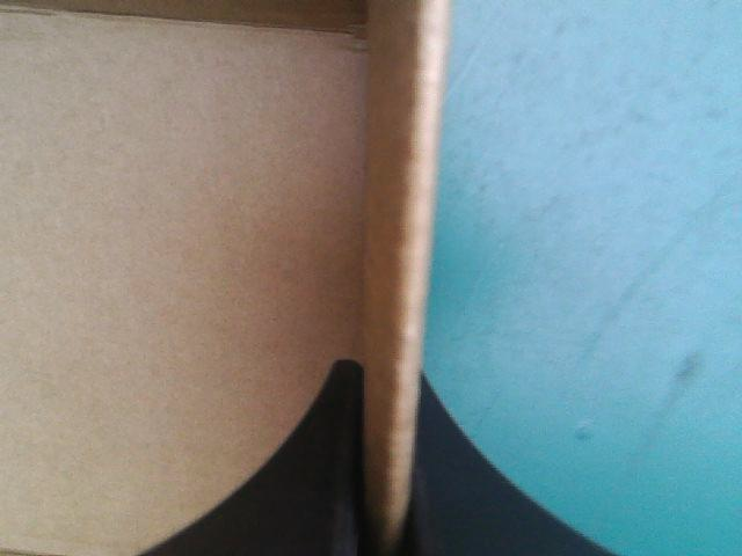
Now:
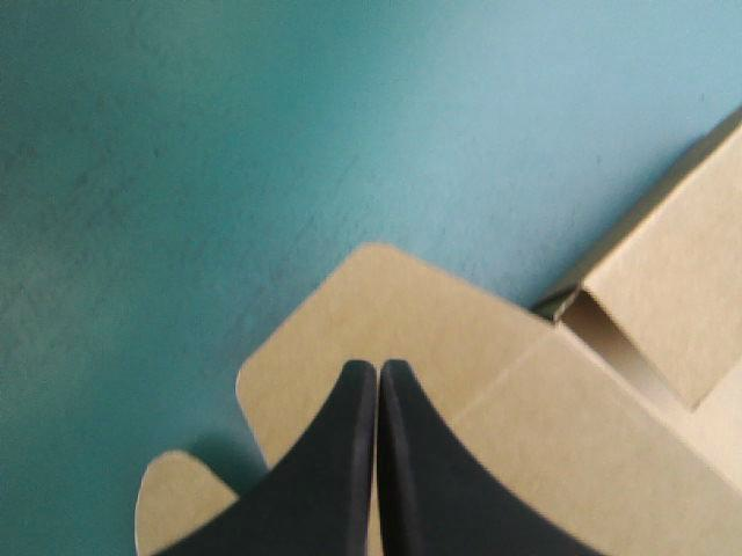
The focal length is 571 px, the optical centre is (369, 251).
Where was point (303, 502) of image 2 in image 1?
on the gripper
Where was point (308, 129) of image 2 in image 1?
out of view
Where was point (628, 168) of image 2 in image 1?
out of view
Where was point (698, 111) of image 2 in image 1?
out of view
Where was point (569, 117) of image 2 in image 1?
out of view
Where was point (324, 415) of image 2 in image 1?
on the gripper
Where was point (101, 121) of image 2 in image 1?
out of view
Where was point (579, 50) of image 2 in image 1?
out of view
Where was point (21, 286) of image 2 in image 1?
out of view
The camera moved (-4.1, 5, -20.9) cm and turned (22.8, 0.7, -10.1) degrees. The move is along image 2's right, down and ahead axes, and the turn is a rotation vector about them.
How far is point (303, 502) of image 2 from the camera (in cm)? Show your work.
In image 1: it moves with the camera, so can't triangulate
Estimated depth ≈ 7.0 cm
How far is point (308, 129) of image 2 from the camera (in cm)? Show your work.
In image 1: out of view, so can't triangulate
Estimated depth ≈ 39.3 cm
